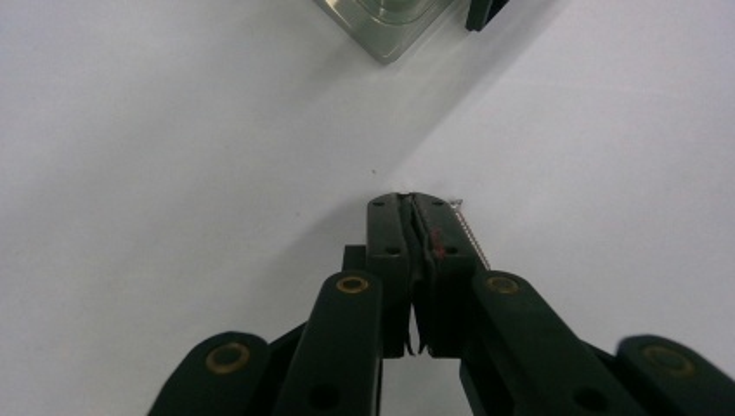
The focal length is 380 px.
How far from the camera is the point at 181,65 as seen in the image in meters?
0.106

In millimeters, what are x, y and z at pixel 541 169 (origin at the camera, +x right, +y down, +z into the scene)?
(51, -11, 109)

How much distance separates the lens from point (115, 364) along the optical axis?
0.343ft

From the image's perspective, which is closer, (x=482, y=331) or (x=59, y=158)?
(x=482, y=331)

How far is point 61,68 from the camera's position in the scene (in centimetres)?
10.5

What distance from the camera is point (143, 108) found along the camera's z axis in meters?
0.106

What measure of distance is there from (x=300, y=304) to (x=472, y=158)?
0.212 feet

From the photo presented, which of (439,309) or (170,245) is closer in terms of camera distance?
(439,309)

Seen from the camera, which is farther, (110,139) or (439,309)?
(110,139)

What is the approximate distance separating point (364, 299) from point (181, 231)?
69 mm

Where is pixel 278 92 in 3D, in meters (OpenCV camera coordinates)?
(-0.025, -0.033, 0.107)

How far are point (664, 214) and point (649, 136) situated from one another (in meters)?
0.024

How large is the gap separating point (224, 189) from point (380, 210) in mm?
47

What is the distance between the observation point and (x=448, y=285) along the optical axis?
0.069 meters

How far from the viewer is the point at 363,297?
0.203 ft

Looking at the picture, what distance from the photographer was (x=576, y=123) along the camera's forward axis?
11.0 centimetres

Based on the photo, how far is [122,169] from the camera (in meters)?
0.106
